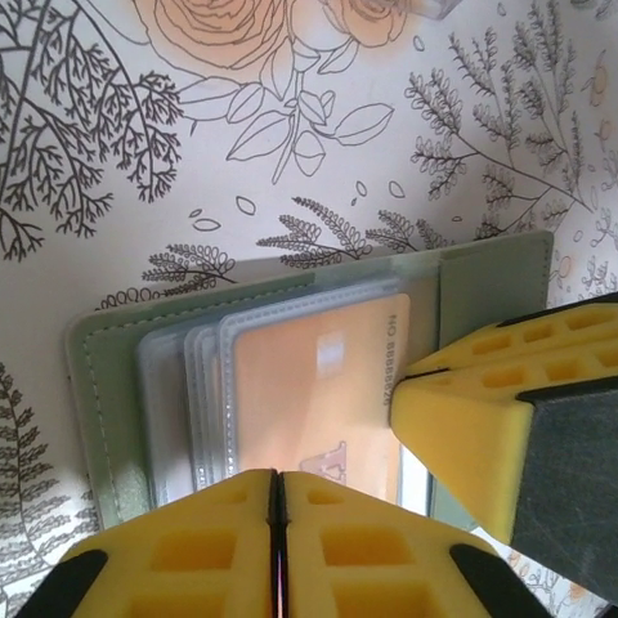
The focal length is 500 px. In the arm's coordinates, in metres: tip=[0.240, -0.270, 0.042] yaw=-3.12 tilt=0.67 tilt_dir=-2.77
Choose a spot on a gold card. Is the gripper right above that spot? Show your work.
Gold card: pixel (317, 376)
Where the gripper would land: (221, 449)
Gap right in the picture ≈ 0.026 m
Gap up in the picture ≈ 0.011 m
Picture right, in the arm's axes = (cos(yaw), sin(yaw)) = (cos(-3.12), sin(-3.12)) = (-1.000, -0.022)
Picture up, in the arm's axes = (-sin(yaw), cos(yaw)) = (0.022, -1.000)
Move = gap right × picture right + gap up × picture up = 0.026 × (-1.000, -0.022) + 0.011 × (0.022, -1.000) = (-0.026, -0.012) m
Goal = tip + move = (0.240, -0.270) + (-0.026, -0.012) = (0.214, -0.282) m
Distance to move = √((-0.026)² + (-0.012)²) = 0.029 m
Lined up (within 0.02 m)? 0.029 ≥ 0.02, so no
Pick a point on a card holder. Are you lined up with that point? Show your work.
Card holder: pixel (477, 283)
Where the gripper would land: (221, 449)
Gap right in the picture ≈ 0.095 m
Gap up in the picture ≈ 0.025 m
Picture right, in the arm's axes = (cos(yaw), sin(yaw)) = (cos(-3.12), sin(-3.12)) = (-1.000, -0.022)
Picture up, in the arm's axes = (-sin(yaw), cos(yaw)) = (0.022, -1.000)
Move = gap right × picture right + gap up × picture up = 0.095 × (-1.000, -0.022) + 0.025 × (0.022, -1.000) = (-0.094, -0.027) m
Goal = tip + move = (0.240, -0.270) + (-0.094, -0.027) = (0.146, -0.297) m
Distance to move = √((-0.094)² + (-0.027)²) = 0.098 m
Lined up (within 0.02 m)? 0.098 ≥ 0.02, so no
